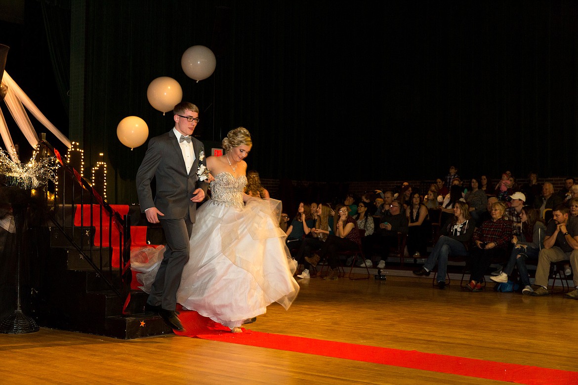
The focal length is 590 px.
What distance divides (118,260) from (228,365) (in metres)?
2.02

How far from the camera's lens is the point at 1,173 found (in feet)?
15.2

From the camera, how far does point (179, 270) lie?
416 centimetres

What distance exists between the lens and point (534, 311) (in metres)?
5.95

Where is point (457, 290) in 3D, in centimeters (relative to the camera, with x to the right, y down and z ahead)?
(221, 129, 775)

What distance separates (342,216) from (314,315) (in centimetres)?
370

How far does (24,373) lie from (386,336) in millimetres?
2550

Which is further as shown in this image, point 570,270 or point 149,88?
point 149,88

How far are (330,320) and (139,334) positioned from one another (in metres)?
1.75

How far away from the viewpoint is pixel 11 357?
3.73 metres

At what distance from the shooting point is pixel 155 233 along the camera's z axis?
6.52 meters

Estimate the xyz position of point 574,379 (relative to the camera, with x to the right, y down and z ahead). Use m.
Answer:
(1.57, 1.03, 3.25)

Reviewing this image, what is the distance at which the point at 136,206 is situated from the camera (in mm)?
7641

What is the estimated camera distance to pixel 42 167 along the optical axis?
488 centimetres

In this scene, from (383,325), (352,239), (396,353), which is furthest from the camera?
(352,239)

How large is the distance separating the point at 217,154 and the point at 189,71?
151cm

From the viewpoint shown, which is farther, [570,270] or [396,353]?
[570,270]

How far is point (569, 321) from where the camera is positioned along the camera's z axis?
5363 millimetres

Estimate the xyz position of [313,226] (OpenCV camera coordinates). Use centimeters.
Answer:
(42, 58, 1006)

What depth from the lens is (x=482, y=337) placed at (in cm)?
452

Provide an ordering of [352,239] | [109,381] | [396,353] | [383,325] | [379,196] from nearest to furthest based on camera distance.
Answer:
[109,381] → [396,353] → [383,325] → [352,239] → [379,196]

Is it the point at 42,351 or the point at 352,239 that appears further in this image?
the point at 352,239

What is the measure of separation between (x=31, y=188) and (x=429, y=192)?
25.1ft
